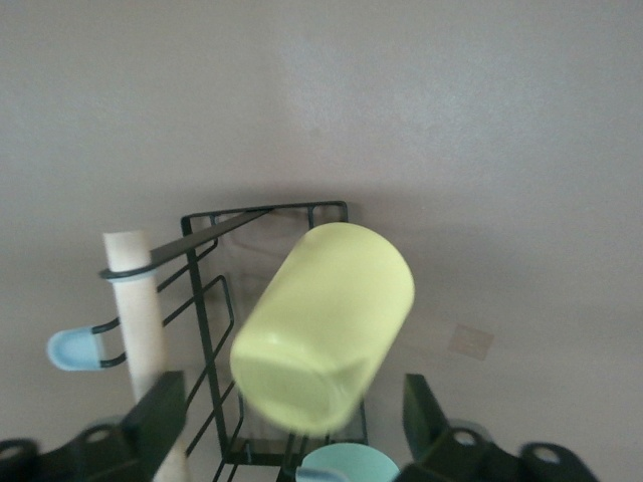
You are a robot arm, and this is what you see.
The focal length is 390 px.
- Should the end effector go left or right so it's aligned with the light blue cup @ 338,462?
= right
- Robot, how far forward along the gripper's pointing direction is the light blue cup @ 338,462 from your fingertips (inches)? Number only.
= 5.1
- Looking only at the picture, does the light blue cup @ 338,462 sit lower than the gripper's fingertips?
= yes
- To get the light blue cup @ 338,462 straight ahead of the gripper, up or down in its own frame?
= down
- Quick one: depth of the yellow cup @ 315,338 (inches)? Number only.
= 6.1
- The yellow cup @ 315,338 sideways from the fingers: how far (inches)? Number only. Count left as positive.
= -0.3
